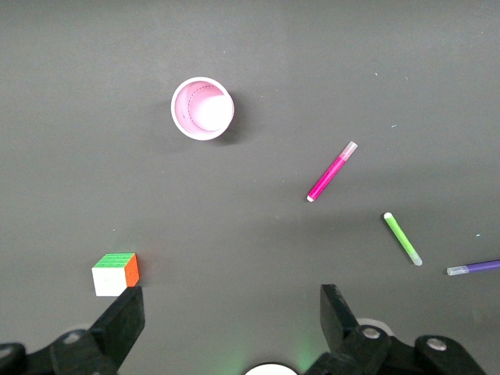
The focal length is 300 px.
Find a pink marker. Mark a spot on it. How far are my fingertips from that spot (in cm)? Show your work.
Where the fingertips would meet: pixel (233, 305), depth ≈ 16.4 cm
Pink marker: pixel (336, 167), depth ≈ 55.5 cm
Forward = object depth - fingertip depth = 55.5 - 16.4 = 39.1 cm
Right of the fingertips ≈ 16.4 cm
Down from the fingertips ≈ -10.5 cm
Total distance = sqrt(forward^2 + right^2 + down^2) = sqrt(39.1^2 + 16.4^2 + (-10.5)^2) = 43.7 cm
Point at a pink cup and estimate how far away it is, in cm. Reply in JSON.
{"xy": [201, 103], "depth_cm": 53.0}
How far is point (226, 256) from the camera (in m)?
0.61
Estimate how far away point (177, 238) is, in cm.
60.1
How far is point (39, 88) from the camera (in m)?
0.53
